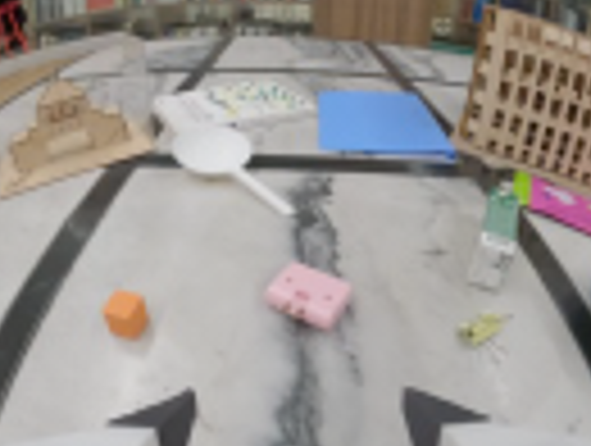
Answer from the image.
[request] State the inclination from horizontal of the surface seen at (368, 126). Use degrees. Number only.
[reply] 2
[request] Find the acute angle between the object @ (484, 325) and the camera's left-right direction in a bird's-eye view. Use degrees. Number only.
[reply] 23
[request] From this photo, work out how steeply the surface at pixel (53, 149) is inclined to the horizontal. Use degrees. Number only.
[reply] 85
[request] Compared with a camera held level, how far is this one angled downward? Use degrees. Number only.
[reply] 36
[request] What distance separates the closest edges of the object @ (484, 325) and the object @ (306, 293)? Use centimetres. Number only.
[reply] 10.4
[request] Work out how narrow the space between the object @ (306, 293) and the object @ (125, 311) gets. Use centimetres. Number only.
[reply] 10.3
